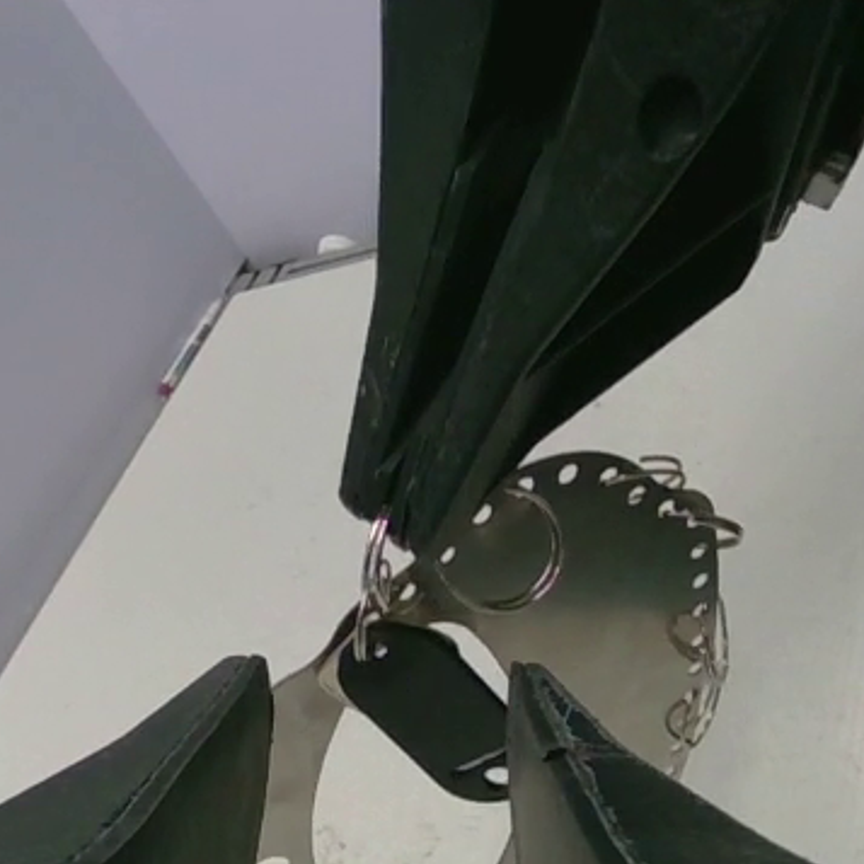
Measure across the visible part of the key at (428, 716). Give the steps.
True size: about 1.9 cm
Endpoints: (400, 747), (473, 669)
Size in the image = sqrt((473 - 400)^2 + (747 - 669)^2) = 107 px
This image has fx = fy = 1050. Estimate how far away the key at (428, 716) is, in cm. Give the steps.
Depth = focal length * true size / size in the image = 1050 * 1.9 / 107 = 18.6 cm
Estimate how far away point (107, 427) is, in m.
0.907
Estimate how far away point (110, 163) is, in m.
0.912
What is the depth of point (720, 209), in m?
0.157
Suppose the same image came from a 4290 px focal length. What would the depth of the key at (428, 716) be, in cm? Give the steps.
Depth = focal length * true size / size in the image = 4290 * 1.9 / 107 = 76.2 cm
